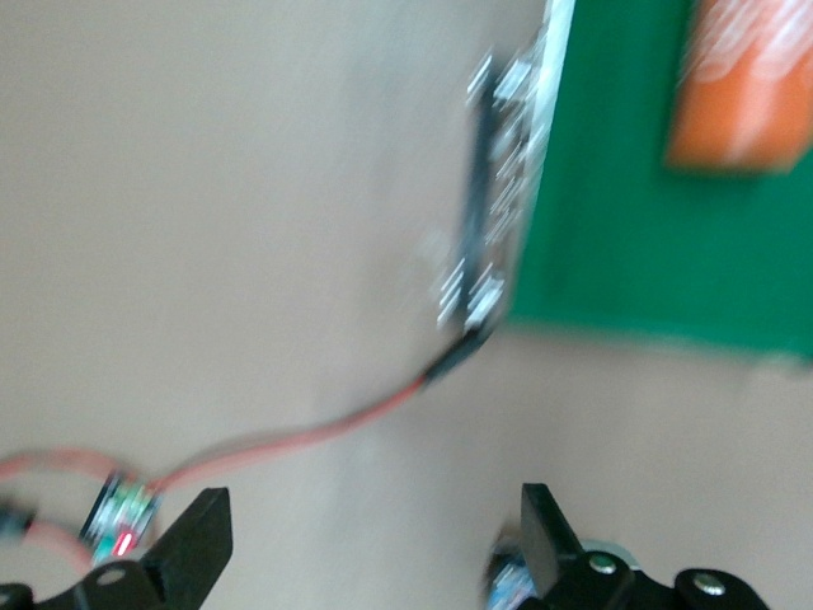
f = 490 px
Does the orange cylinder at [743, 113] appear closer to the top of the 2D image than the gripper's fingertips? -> Yep.
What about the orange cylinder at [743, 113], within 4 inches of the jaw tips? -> Nope.
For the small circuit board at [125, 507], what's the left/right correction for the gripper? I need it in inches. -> Left 6.7 inches.
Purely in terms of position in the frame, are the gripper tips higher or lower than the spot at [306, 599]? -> Higher.
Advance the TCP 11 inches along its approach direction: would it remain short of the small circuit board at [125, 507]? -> Nope.
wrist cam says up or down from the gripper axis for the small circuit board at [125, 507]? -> Down.
